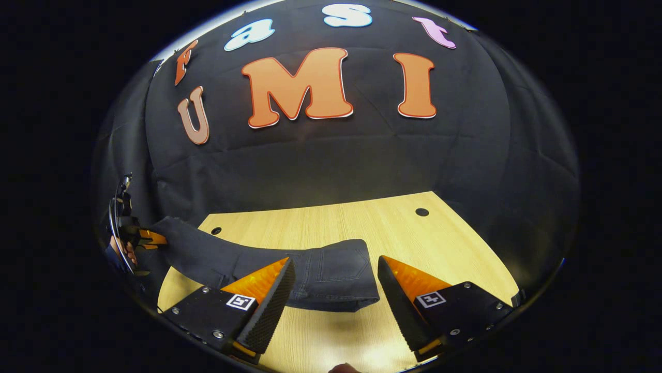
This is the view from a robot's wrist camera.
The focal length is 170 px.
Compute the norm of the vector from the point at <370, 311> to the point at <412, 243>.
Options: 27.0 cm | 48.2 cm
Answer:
27.0 cm
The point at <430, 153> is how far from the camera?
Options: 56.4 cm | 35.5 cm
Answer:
56.4 cm
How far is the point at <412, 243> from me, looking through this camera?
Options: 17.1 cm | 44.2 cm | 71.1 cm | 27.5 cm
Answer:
44.2 cm
